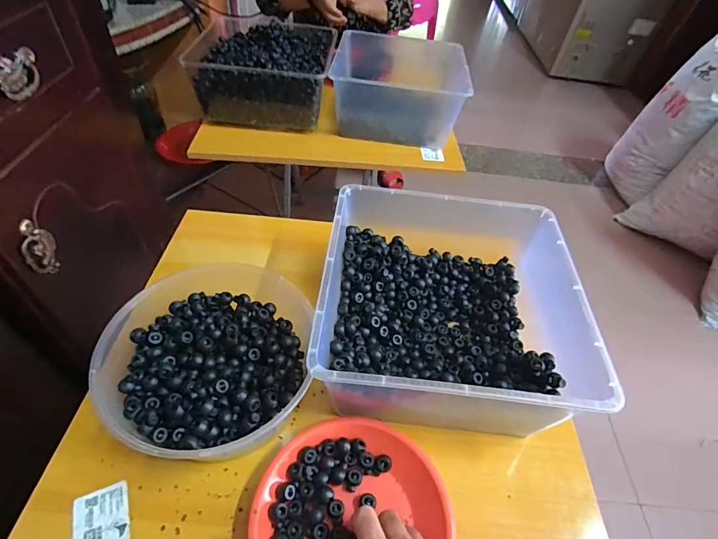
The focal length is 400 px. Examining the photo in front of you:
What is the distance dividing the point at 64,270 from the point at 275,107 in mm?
503

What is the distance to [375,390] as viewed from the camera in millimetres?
418

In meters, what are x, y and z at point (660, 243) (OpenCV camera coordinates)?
(1.020, -0.087, 1.344)

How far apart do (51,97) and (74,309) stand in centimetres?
32.2

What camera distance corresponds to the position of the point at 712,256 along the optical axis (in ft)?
3.935

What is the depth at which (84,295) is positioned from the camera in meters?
0.661

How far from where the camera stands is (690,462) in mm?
971

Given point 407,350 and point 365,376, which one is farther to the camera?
point 407,350

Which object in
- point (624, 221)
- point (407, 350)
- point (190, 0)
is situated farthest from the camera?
point (624, 221)

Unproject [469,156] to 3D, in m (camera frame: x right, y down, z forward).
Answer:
(0.474, -0.486, 1.702)

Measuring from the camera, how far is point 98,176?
0.629 metres

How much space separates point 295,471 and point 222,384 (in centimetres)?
12.1

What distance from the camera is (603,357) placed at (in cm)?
39.8

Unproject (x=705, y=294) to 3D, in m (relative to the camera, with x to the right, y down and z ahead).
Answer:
(1.053, 0.075, 1.209)

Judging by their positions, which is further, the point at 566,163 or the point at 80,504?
the point at 566,163

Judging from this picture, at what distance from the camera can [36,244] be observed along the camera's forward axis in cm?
53.1

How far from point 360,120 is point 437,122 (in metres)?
0.168

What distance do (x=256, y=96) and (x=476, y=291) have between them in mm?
596

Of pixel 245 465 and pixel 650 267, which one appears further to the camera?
pixel 650 267

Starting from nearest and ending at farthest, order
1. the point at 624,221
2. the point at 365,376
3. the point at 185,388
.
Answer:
1. the point at 365,376
2. the point at 185,388
3. the point at 624,221

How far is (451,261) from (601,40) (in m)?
2.173

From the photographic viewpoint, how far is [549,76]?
217.9 centimetres

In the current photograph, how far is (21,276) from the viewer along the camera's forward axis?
1.702 feet
